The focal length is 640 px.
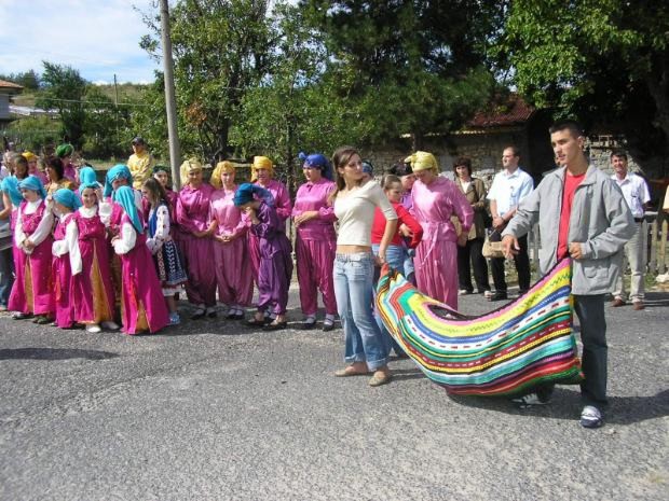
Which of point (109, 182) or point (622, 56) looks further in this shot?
point (622, 56)

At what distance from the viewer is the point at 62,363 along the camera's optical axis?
588cm

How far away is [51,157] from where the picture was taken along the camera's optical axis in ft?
27.3

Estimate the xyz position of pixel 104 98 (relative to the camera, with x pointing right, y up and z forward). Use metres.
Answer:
(-17.30, 11.42, 47.72)

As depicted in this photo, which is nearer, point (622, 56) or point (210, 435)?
point (210, 435)

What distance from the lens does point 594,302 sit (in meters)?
3.97

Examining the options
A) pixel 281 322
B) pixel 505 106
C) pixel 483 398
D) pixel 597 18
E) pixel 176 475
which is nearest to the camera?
pixel 176 475

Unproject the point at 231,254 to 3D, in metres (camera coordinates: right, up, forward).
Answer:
(-1.20, -0.05, 7.40)

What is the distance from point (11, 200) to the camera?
318 inches

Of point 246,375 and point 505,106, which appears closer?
point 246,375

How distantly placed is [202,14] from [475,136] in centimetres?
1185

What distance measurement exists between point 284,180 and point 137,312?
7144 mm

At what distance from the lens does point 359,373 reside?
5199 millimetres

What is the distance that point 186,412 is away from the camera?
4.53 metres

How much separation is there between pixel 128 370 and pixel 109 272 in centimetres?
175

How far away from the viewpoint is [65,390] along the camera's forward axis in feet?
16.9

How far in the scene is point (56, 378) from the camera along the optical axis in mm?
5465

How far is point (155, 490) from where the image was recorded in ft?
11.2

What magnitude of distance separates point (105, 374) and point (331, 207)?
108 inches

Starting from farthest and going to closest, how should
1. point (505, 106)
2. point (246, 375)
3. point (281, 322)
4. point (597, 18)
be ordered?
point (505, 106) > point (597, 18) > point (281, 322) > point (246, 375)

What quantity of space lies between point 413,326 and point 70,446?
2391 mm

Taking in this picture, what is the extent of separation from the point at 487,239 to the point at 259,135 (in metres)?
6.29

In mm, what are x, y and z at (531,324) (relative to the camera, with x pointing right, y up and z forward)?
(1187, -449, 3832)
